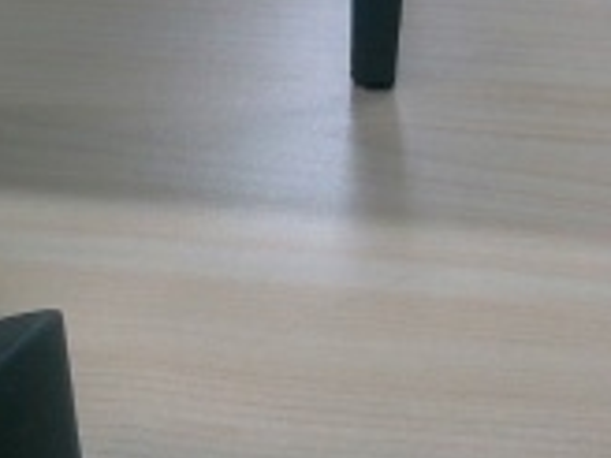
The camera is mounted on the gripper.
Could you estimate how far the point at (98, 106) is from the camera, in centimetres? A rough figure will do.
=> 19 centimetres
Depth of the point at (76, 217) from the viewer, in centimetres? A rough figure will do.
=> 16 centimetres
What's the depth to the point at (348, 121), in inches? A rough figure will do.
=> 7 inches
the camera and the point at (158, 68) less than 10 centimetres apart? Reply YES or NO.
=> NO
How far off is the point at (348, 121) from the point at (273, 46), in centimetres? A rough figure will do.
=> 5 centimetres
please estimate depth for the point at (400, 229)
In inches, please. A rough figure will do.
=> 6 inches
